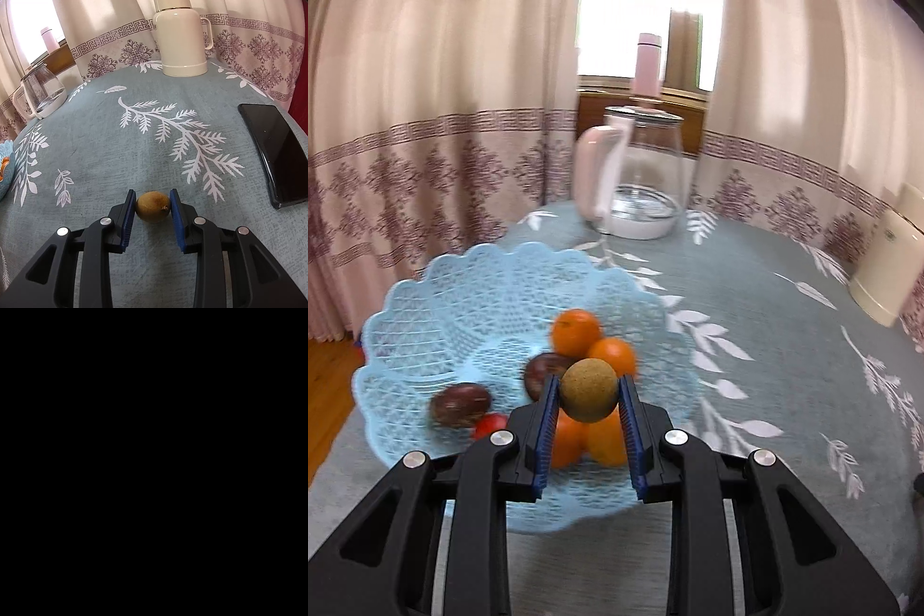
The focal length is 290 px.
Query: Depth check: is the point at column 605, row 526 in front of the light blue lattice basket at column 438, row 304 from the camera's point of view? Answer in JSON.
Result: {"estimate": true}
Query: Depth check: is the grey-blue tablecloth at column 779, row 332 in front of the round brownish-green kiwi at column 588, row 390 from the camera's point of view? Answer in JSON.
Result: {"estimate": false}
Query: Depth check: is the point at column 652, row 84 in front of the point at column 791, row 348 from the camera's point of view? Answer in JSON.
Result: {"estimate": false}
